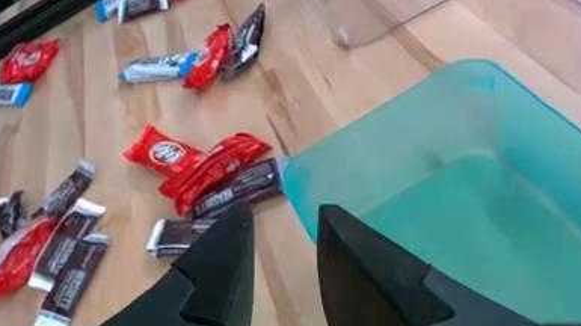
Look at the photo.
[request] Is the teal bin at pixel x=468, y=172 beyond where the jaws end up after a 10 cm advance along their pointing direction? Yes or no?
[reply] Yes
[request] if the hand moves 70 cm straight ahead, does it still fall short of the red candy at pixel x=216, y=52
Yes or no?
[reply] No
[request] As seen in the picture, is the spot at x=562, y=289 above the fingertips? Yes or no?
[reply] No
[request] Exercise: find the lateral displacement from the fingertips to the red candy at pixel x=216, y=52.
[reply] Left by 4.3 cm
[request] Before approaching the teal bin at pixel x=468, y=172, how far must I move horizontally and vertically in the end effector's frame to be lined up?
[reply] Right by 11.9 cm and down by 6.0 cm
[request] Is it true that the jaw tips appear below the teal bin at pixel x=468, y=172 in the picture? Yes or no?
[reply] Yes
